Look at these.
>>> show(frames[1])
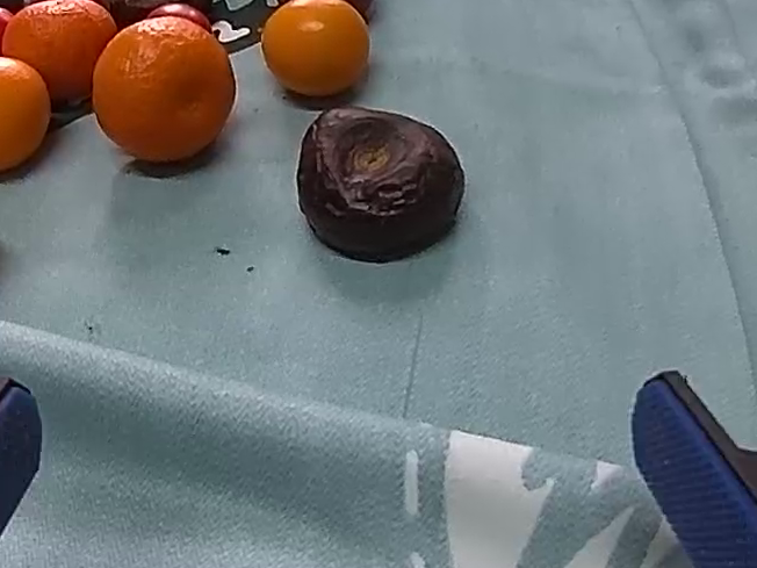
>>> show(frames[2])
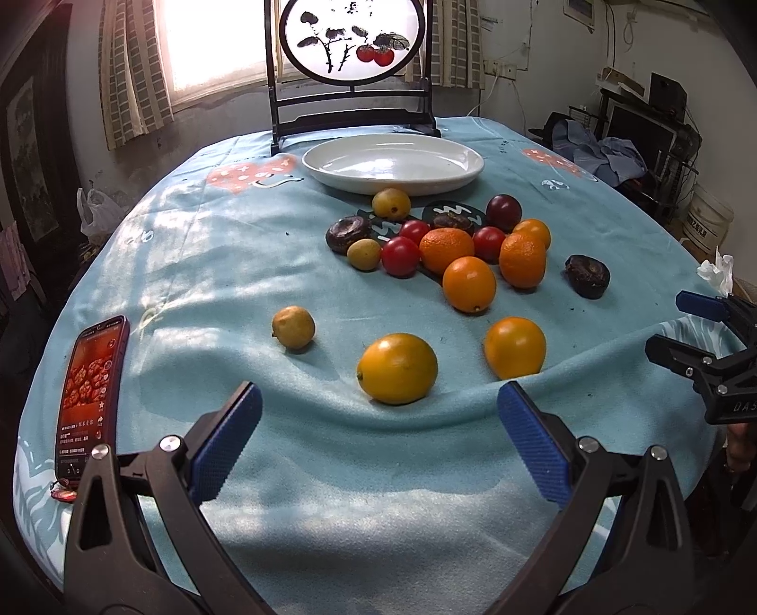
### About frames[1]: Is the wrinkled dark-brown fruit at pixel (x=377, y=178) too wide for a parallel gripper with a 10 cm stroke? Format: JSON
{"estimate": false}

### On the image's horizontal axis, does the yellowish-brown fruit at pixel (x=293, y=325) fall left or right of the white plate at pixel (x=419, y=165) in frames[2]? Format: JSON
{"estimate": "left"}

